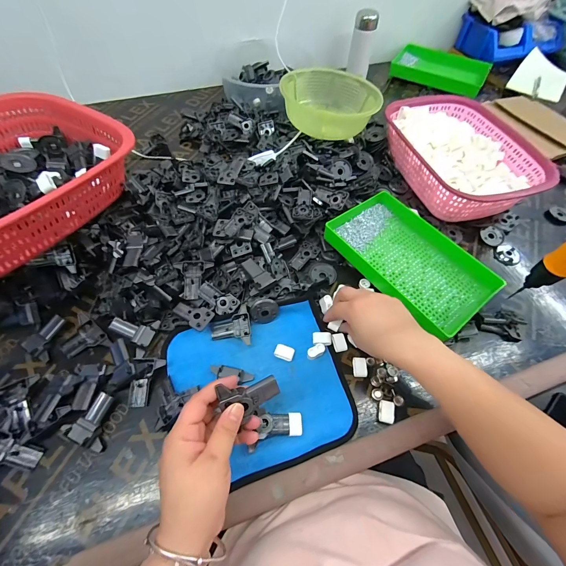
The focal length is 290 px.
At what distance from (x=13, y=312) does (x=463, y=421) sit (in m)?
0.584

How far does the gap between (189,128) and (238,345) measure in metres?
0.527

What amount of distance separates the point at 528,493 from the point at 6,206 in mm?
693

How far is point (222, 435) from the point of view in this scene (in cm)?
25.9

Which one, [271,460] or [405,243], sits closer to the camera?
[271,460]

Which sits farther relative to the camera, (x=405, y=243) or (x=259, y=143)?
(x=259, y=143)

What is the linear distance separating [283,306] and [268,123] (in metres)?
0.407

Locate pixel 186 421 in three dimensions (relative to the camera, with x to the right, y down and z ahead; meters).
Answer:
(-0.085, 0.123, 0.260)

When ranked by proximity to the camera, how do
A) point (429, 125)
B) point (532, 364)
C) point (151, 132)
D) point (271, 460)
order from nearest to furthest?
1. point (271, 460)
2. point (532, 364)
3. point (429, 125)
4. point (151, 132)

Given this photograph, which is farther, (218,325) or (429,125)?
(429,125)

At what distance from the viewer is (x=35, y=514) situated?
317 mm

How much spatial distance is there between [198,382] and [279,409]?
0.112 metres

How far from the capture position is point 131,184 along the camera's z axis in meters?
0.486

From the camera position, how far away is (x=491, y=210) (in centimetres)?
51.6

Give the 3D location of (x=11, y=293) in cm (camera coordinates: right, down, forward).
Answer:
(-38.5, 1.5, 41.8)

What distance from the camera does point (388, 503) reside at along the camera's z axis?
1.032 ft

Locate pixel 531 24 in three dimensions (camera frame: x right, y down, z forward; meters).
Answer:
(0.684, -0.711, 0.811)

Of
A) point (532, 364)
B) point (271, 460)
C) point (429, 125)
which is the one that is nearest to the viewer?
point (271, 460)

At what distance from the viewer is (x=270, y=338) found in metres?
0.426

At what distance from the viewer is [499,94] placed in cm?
81.1

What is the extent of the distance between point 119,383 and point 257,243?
271 millimetres

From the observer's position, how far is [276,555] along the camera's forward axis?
275 mm

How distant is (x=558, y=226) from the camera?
21.43 inches
